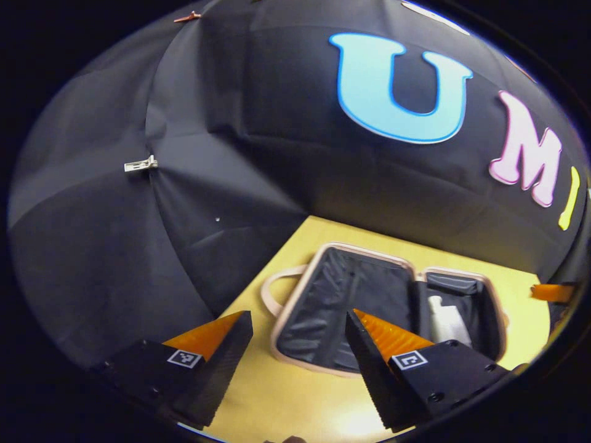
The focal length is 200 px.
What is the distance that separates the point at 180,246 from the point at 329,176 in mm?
505

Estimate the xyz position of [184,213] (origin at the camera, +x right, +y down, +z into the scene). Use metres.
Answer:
(-0.344, -0.029, 0.554)

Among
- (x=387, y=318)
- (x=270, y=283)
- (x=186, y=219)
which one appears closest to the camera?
(x=387, y=318)

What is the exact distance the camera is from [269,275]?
0.45 metres

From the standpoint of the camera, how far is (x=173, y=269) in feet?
1.72

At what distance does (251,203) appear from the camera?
2.002 feet

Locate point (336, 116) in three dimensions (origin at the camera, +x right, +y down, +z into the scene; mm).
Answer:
(86, -262, 375)

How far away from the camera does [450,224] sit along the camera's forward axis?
42.2 centimetres

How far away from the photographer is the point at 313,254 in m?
0.52

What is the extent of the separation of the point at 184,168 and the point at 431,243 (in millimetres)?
769

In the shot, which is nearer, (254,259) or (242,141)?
(242,141)

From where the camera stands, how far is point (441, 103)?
0.829ft

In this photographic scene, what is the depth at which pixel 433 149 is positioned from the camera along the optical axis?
13.20 inches

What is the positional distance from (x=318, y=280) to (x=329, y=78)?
48.7 cm

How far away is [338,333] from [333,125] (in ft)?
1.55

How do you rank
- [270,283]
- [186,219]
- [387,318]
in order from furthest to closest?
[186,219] → [270,283] → [387,318]

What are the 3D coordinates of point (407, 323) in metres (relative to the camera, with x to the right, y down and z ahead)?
(0.208, 0.217, 0.284)

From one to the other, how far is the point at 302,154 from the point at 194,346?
0.48m

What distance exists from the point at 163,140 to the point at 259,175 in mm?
325

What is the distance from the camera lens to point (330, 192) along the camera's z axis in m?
0.52

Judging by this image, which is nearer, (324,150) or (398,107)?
(398,107)

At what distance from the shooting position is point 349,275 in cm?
39.4

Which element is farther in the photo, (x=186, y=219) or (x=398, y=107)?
(x=186, y=219)
